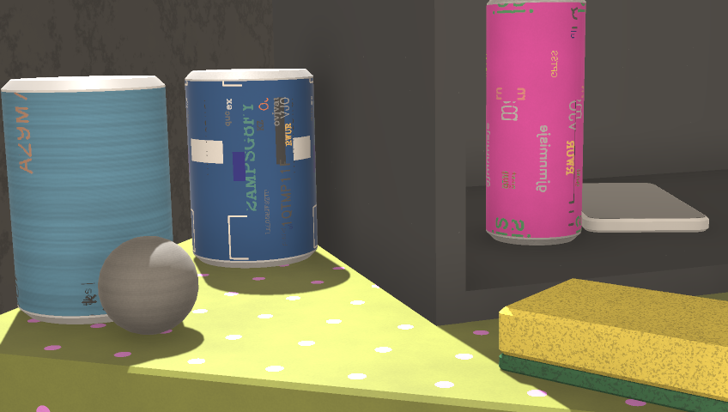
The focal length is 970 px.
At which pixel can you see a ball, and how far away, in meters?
(148,285), 0.401 meters

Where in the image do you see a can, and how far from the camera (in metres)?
(535,120), 0.511 metres

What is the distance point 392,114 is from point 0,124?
0.551m

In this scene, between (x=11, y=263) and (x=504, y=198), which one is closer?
(x=504, y=198)

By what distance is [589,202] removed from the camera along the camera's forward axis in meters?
0.611

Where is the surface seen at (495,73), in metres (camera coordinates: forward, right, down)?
(0.520, 0.071, -0.071)

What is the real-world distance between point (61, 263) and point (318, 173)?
20.1cm

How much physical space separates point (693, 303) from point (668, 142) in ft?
1.509

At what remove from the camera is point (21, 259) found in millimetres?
442

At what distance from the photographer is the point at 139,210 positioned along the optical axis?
0.441 m

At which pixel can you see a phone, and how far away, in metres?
[636,209], 0.583 metres

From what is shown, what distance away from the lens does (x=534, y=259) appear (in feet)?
1.612

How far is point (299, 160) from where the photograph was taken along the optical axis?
54.8 centimetres

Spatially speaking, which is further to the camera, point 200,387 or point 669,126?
point 669,126

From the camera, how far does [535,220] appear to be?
20.45 inches

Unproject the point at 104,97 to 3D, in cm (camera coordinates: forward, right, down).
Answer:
(42.4, -11.4, -4.8)

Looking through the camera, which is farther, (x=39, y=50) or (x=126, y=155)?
(x=39, y=50)

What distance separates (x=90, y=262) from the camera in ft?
1.418

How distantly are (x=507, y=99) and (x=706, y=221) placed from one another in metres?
0.141

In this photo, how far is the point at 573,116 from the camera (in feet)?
1.695
